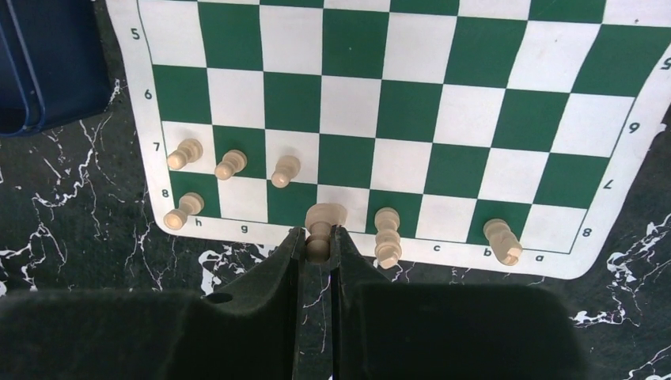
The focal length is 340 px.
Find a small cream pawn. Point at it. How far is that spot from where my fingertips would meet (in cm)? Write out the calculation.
Where the fingertips would meet: pixel (317, 234), depth ~ 14.9 cm
Small cream pawn: pixel (191, 203), depth ~ 25.3 cm
Ahead = object depth - fingertip depth = 25.3 - 14.9 = 10.4 cm
Right of the fingertips ~ -9.9 cm
Down from the fingertips ~ -1.0 cm
Distance = sqrt(ahead**2 + right**2 + down**2) = sqrt(10.4**2 + (-9.9)**2 + (-1.0)**2) = 14.4 cm
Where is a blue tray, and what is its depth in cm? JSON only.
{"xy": [54, 81], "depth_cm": 18.9}
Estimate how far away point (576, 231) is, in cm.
23.8
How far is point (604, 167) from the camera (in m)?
0.217
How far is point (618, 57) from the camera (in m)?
0.189
